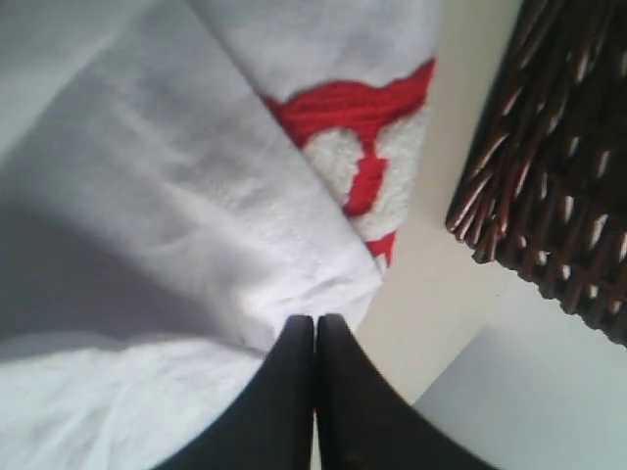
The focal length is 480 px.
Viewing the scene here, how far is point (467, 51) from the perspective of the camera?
0.692 ft

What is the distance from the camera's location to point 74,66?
8.6 cm

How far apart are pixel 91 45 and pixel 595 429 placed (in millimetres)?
771

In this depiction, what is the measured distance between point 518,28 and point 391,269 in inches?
5.98

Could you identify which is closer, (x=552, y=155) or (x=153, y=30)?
(x=153, y=30)

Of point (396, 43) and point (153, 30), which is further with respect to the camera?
point (396, 43)

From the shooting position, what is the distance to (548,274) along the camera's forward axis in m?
0.297

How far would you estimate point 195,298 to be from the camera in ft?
0.421

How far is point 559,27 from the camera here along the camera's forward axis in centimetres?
21.3

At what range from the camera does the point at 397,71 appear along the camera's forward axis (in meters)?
0.131

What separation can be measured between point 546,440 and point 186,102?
0.837m

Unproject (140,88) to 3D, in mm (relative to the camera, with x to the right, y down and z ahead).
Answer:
(-33, -25, 94)

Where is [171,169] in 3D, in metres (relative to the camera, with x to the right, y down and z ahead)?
(-0.030, -0.010, 0.105)

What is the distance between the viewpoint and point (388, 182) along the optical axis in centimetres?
14.8

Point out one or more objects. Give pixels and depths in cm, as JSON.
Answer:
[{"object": "shirt", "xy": [148, 196], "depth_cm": 10.4}]

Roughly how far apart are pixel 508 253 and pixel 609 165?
3.94 inches

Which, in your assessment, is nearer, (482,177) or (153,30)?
(153,30)

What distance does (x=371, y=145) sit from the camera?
0.445 feet
